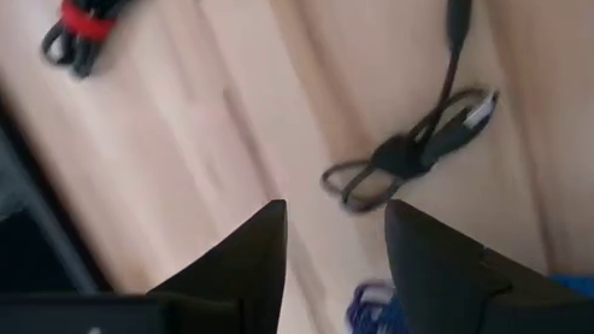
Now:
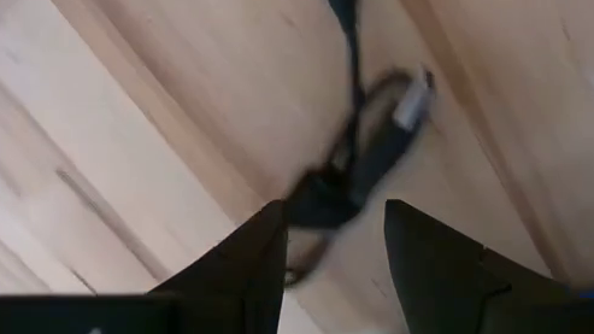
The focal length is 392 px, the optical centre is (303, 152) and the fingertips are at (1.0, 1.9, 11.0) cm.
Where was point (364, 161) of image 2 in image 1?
[435, 141]
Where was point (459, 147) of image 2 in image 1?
[505, 150]
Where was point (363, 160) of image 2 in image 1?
[434, 140]
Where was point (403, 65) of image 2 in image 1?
[482, 85]
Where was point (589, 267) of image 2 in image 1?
[578, 263]
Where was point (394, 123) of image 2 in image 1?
[463, 123]
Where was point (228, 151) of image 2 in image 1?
[345, 108]
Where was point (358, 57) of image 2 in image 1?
[454, 72]
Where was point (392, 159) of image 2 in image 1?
[456, 146]
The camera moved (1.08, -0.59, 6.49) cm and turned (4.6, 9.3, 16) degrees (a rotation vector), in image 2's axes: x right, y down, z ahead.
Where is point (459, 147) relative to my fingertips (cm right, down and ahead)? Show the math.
Same point in image 1: (505, 150)
Lens distortion: small
Corrected for the turn = (505, 150) rotated by (-4.6, -9.3, -16) degrees = (427, 137)
Shift in x = 427 − 459 = -32 px
Pixels from centre = 427 − 303 = 124 px
Depth = (focal length × move right − pixels from centre × move ahead) ÷ shift = (392 × 1.08 − 124 × 6.49) ÷ (-32) = (423.36 − 804.76) ÷ (-32) = -381.4 ÷ (-32) = 11.9 cm
Right of the camera = (x − centre x) × depth ÷ focal length = (459 − 303) × 11.9 ÷ 392 = 4.7 cm
Down from the camera = (y − centre y) × depth ÷ focal length = (147 − 152) × 11.9 ÷ 392 = -0.2 cm
From the fingertips = (right, down, depth) − fingertips = (4.7, -0.2, 11.9) − (1.0, 1.9, 11.0) = (3.7, -2.1, 0.9) cm
Would closing now pinch that exact spot? no
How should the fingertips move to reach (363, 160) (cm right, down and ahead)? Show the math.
Same point in image 1: (434, 140)
Lens distortion: small
Corrected for the turn = (434, 140) rotated by (-4.6, -9.3, -16) degrees = (363, 145)
Shift in y = 145 − 160 = -15 px
Pixels from centre = 145 − 152 = -7 px
Depth = (focal length × move down − pixels from centre × move ahead) ÷ shift = (392 × (-0.59) − (-7) × 6.49) ÷ (-15) = (-231.28 − (-45.43)) ÷ (-15) = -185.85 ÷ (-15) = 12.4 cm
Right of the camera = (x − centre x) × depth ÷ focal length = (363 − 303) × 12.4 ÷ 392 = 1.9 cm
Down from the camera = (y − centre y) × depth ÷ focal length = (160 − 152) × 12.4 ÷ 392 = 0.3 cm
From the fingertips = (right, down, depth) − fingertips = (1.9, 0.3, 12.4) − (1.0, 1.9, 11.0) = (0.9, -1.6, 1.4) cm
Would closing now pinch that exact spot? no
